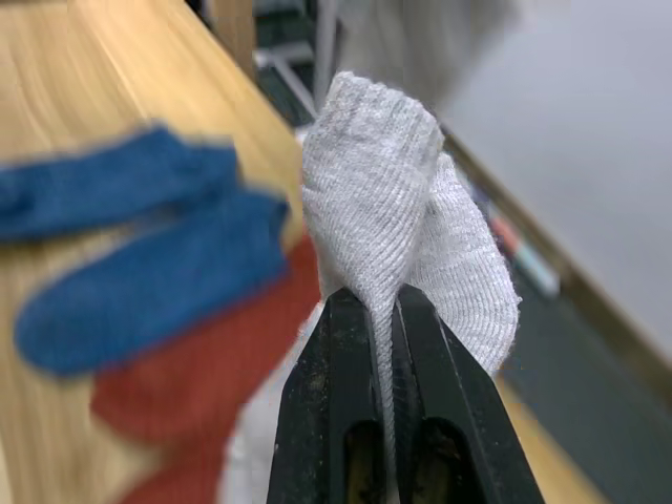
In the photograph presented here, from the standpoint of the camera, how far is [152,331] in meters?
0.228

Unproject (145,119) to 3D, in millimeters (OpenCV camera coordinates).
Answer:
(-158, -107, 334)

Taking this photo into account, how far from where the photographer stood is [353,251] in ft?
0.283

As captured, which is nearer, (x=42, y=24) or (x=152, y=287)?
(x=152, y=287)

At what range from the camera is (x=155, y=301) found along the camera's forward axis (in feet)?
0.778

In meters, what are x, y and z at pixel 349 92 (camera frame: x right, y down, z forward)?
(0.003, -0.034, 0.089)

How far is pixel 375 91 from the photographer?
88 millimetres

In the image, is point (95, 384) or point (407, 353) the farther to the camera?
point (95, 384)

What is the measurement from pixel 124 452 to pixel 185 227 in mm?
134

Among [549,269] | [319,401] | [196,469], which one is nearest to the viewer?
[319,401]

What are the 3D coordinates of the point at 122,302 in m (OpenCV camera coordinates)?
(-0.124, 0.031, 0.234)

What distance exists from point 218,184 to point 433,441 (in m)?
0.257

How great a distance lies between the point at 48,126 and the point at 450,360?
1.211 ft

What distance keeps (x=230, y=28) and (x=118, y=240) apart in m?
0.293

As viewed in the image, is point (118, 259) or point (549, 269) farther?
point (549, 269)

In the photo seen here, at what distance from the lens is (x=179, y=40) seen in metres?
0.405

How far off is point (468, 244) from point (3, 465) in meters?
0.238

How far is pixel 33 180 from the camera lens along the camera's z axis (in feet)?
0.885

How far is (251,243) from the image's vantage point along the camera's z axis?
0.866 ft

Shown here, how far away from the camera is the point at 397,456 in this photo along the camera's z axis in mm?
69

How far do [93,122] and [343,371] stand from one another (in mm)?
349

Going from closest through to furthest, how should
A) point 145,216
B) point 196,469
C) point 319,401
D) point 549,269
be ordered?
point 319,401, point 196,469, point 145,216, point 549,269

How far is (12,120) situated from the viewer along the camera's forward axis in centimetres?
31.8
